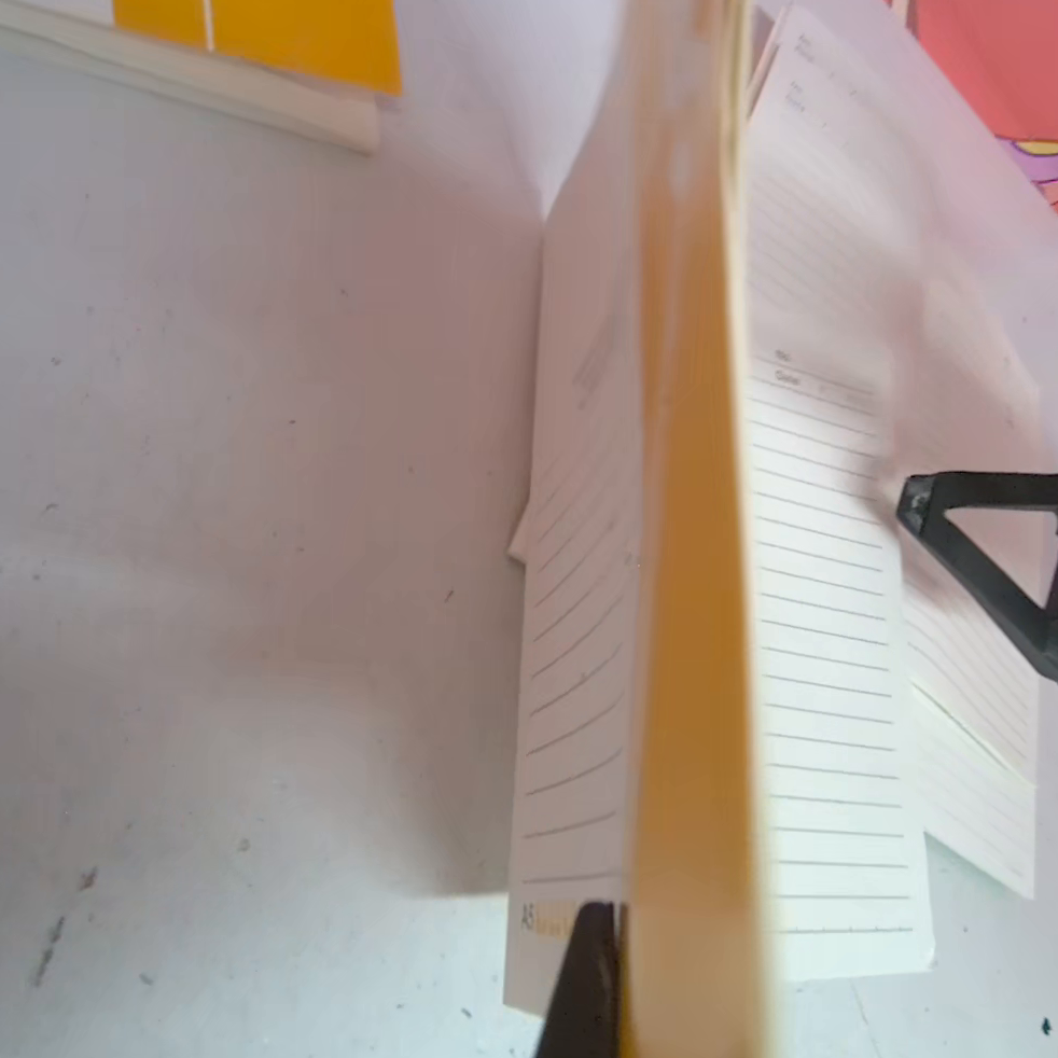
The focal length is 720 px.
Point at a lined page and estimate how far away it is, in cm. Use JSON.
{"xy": [833, 185], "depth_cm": 35.3}
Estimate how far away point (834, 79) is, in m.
0.385
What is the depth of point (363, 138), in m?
0.193
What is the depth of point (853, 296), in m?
0.340
